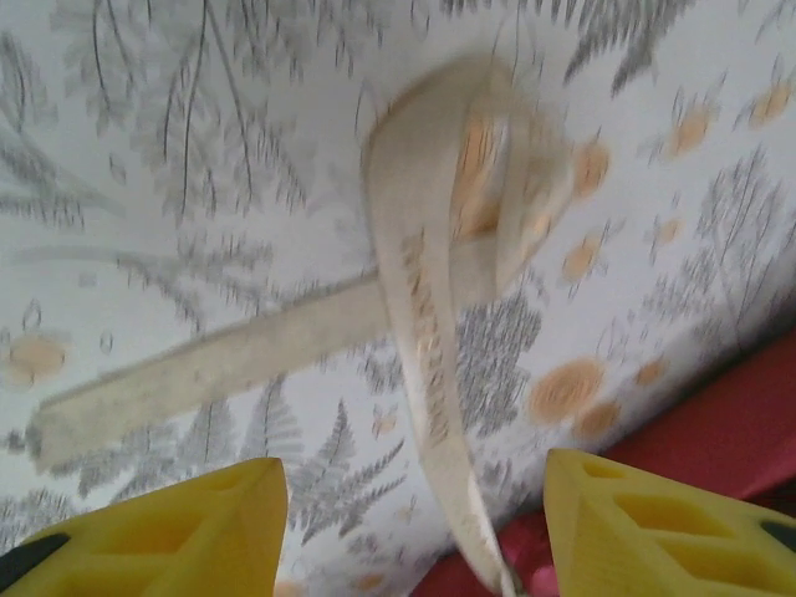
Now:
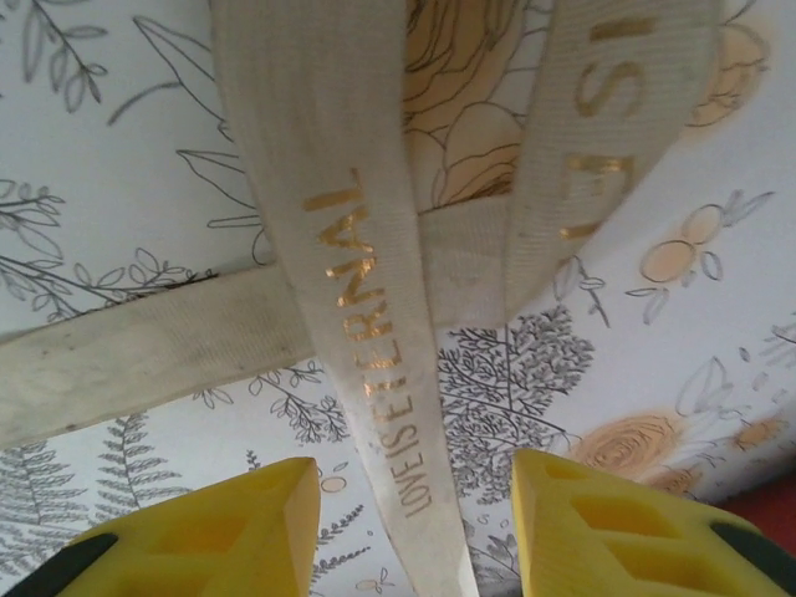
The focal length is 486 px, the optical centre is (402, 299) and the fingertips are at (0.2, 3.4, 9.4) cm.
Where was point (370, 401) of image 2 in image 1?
[419, 356]
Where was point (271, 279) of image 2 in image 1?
[371, 288]
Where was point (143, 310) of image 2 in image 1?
[300, 310]
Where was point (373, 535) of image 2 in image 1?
[409, 464]
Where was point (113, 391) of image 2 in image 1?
[272, 361]
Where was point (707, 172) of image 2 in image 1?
[589, 214]
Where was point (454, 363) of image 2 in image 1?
[463, 331]
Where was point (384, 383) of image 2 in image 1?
[428, 345]
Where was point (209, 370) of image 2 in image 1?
[328, 344]
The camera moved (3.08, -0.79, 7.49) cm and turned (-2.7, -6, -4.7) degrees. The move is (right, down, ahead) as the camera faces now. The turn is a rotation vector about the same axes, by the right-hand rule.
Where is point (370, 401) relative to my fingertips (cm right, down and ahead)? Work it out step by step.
Match in image 1: (419, 356)
Lens distortion: small
Without the rotation = (419, 356) rotated by (2.7, 6, 4.7) degrees = (466, 337)
Parallax in x = 466 - 370 = 96 px
Pixels from centre = 466 - 402 = 64 px
Depth = (focal length * move right - pixels from centre * move ahead) / parallax = (486 * 3.08 - 64 * 7.49) / 96 = (1496.88 - 479.36) / 96 = 1017.52 / 96 = 10.6 cm
Right of the camera = (x - centre x) * depth / focal length = (370 - 402) * 10.6 / 486 = -0.7 cm
Down from the camera = (y - centre y) * depth / focal length = (401 - 299) * 10.6 / 486 = 2.2 cm
From the fingertips = (right, down, depth) - fingertips = (-0.7, 2.2, 10.6) - (0.2, 3.4, 9.4) = (-0.9, -1.2, 1.2) cm
Is that point where the fingertips would close? no
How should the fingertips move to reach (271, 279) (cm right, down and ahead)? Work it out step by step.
Match in image 1: (371, 288)
Lens distortion: small
Without the rotation = (371, 288) rotated by (2.7, 6, 4.7) degrees = (424, 265)
Parallax in x = 424 - 271 = 153 px
Pixels from centre = 424 - 402 = 22 px
Depth = (focal length * move right - pixels from centre * move ahead) / parallax = (486 * 3.08 - 22 * 7.49) / 153 = (1496.88 - 164.78) / 153 = 1332.1 / 153 = 8.7 cm
Right of the camera = (x - centre x) * depth / focal length = (271 - 402) * 8.7 / 486 = -2.3 cm
Down from the camera = (y - centre y) * depth / focal length = (279 - 299) * 8.7 / 486 = -0.4 cm
From the fingertips = (right, down, depth) - fingertips = (-2.3, -0.4, 8.7) - (0.2, 3.4, 9.4) = (-2.5, -3.8, -0.7) cm
Is that point where the fingertips would close? no
